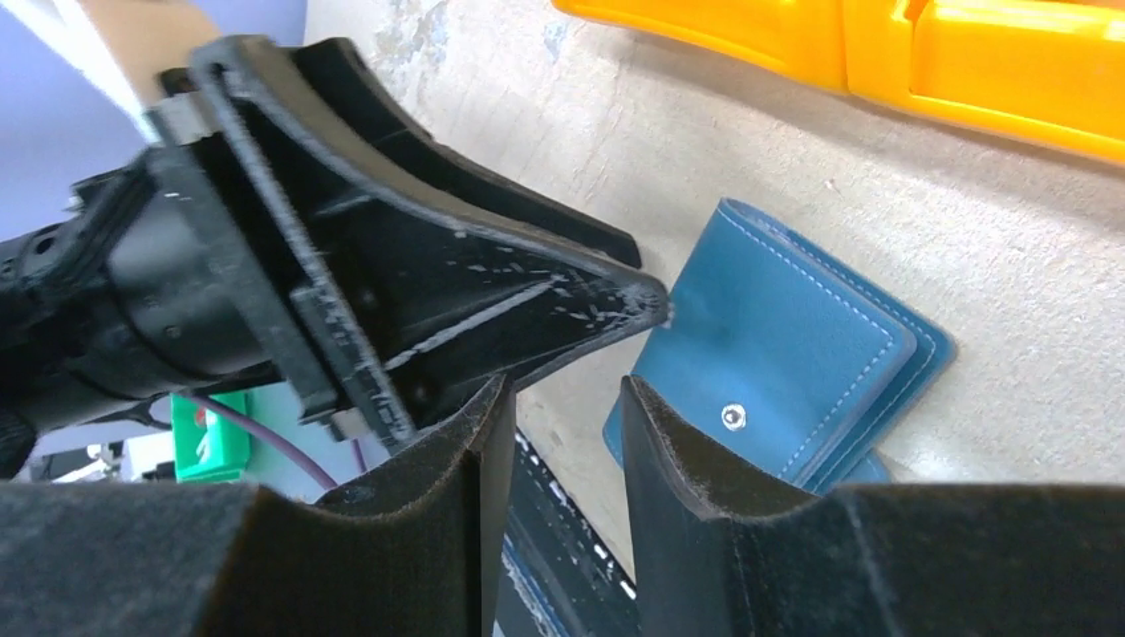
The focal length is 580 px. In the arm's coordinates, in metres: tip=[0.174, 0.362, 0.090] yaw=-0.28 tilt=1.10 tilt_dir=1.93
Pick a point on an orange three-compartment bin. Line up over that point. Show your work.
Orange three-compartment bin: pixel (1006, 67)
Going straight down, the gripper lands at: (705, 363)
Offset right in the image ≈ 0.081 m
Offset up in the image ≈ 0.068 m
Image right, in the arm's axes = (cos(yaw), sin(yaw)) = (cos(-0.28), sin(-0.28)) = (0.961, -0.276)
Image up, in the arm's axes = (-sin(yaw), cos(yaw)) = (0.276, 0.961)
Move = offset right × image right + offset up × image up = 0.081 × (0.961, -0.276) + 0.068 × (0.276, 0.961) = (0.097, 0.043) m
Target = tip + move = (0.174, 0.362) + (0.097, 0.043) = (0.271, 0.405) m
Distance to move = √(0.097² + 0.043²) = 0.106 m
Lined up before moving (within 0.02 m)? 0.106 ≥ 0.02, so no
